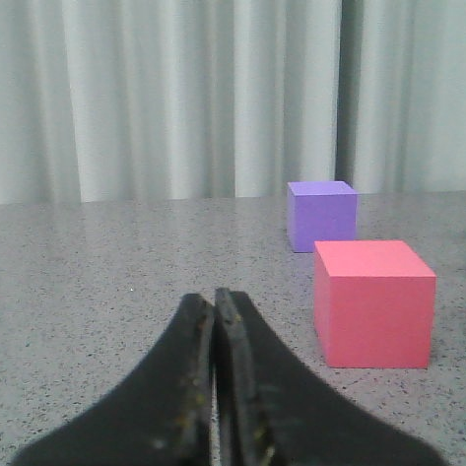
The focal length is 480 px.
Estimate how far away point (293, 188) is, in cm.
50.2
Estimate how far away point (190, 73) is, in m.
0.68
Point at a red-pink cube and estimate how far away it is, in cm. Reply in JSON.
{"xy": [374, 286], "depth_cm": 28.0}
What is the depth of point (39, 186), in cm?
74.6
